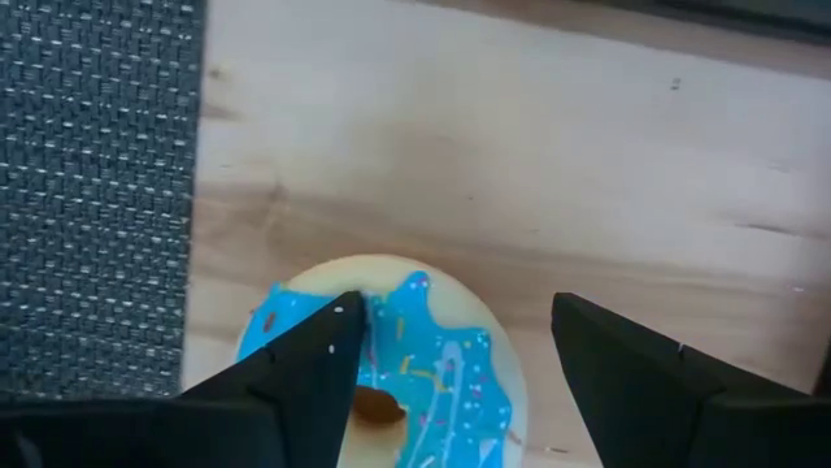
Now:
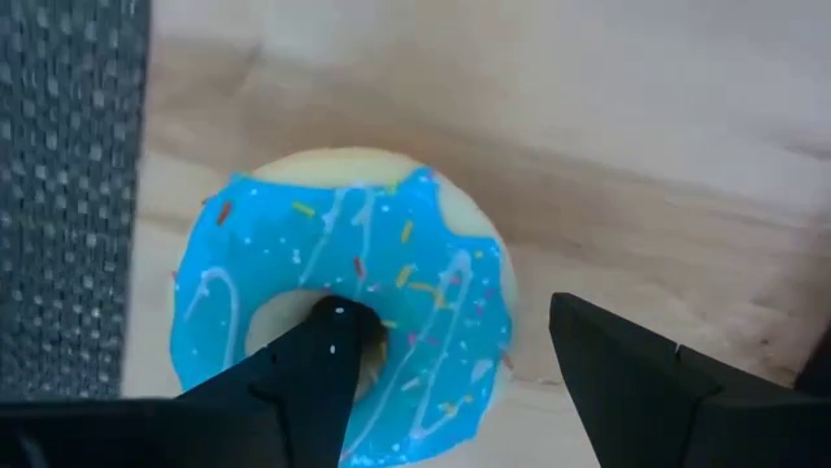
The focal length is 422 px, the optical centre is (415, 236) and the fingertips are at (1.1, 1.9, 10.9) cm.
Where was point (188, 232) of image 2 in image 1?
[239, 338]
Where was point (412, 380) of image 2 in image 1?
[428, 458]
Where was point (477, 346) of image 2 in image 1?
[479, 426]
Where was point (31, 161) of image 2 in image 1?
[103, 290]
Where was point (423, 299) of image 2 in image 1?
[426, 385]
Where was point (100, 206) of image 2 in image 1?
[157, 322]
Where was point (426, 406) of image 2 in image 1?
out of view
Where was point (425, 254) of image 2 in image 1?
[420, 345]
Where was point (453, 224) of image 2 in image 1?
[440, 318]
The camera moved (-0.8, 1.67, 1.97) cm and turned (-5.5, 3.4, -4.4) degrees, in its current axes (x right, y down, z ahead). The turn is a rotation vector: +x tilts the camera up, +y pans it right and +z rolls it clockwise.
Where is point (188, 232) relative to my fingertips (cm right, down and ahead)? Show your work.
In image 1: (239, 338)
Lens distortion: small
Corrected for the turn = (239, 338) rotated by (5.5, -3.4, 4.4) degrees = (206, 283)
Parallax in y = 283 - 232 = 51 px
Pixels from centre = 283 - 236 = 47 px
Depth = (focal length * move down - pixels from centre * move ahead) / parallax = (422 * 1.67 - 47 * 1.97) / 51 = (704.74 - 92.59) / 51 = 612.15 / 51 = 12.0 cm
Right of the camera = (x - centre x) * depth / focal length = (188 - 415) * 12.0 / 422 = -6.5 cm
Down from the camera = (y - centre y) * depth / focal length = (232 - 236) * 12.0 / 422 = -0.1 cm
Offset = (right, down, depth) - fingertips = (-6.5, -0.1, 12.0) - (1.1, 1.9, 10.9) = (-7.6, -2.0, 1.1) cm
If I closed now, would that point be between the fingertips? no
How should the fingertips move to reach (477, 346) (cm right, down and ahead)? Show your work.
In image 1: (479, 426)
Lens distortion: small
Corrected for the turn = (479, 426) rotated by (5.5, -3.4, 4.4) degrees = (439, 381)
Parallax in x = 439 - 477 = -38 px
Pixels from centre = 439 - 415 = 24 px
Depth = (focal length * move right - pixels from centre * move ahead) / parallax = (422 * (-0.8) - 24 * 1.97) / (-38) = (-337.6 - 47.28) / (-38) = -384.88 / (-38) = 10.1 cm
Right of the camera = (x - centre x) * depth / focal length = (477 - 415) * 10.1 / 422 = 1.5 cm
Down from the camera = (y - centre y) * depth / focal length = (346 - 236) * 10.1 / 422 = 2.6 cm
Offset = (right, down, depth) - fingertips = (1.5, 2.6, 10.1) - (1.1, 1.9, 10.9) = (0.4, 0.7, -0.8) cm
If I closed now, would that point be between the fingertips? yes
